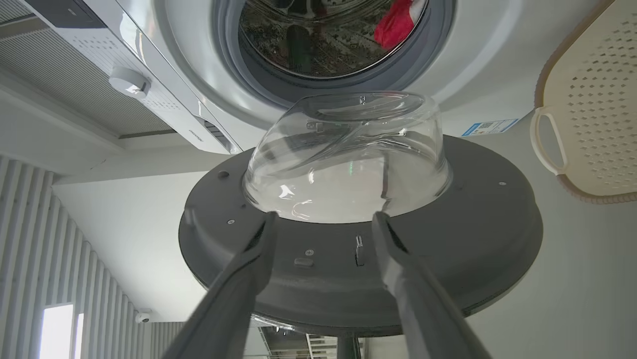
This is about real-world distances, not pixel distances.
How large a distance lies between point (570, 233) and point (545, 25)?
0.432 m

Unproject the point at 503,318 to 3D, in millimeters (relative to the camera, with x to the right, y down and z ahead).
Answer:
(588, 374, 745)

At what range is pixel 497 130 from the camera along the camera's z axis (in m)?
0.630

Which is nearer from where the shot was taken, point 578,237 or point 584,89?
point 584,89

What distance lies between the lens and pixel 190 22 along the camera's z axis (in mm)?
312

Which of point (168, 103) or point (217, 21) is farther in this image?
point (168, 103)

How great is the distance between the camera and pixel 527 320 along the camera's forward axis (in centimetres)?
63.8

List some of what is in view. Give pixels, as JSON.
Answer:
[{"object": "basket", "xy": [587, 100]}]

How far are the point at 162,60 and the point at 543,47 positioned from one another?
0.579 m

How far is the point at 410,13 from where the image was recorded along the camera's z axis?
407 mm

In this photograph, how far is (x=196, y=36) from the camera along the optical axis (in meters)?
0.333

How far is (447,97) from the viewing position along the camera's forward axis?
1.560 ft

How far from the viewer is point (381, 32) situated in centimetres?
45.4

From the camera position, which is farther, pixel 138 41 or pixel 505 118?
pixel 505 118

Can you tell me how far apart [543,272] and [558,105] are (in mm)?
424

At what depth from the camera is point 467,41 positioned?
36.8cm

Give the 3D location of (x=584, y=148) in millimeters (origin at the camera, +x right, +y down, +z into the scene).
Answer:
(427, -81, 365)

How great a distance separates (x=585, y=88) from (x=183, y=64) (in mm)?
643
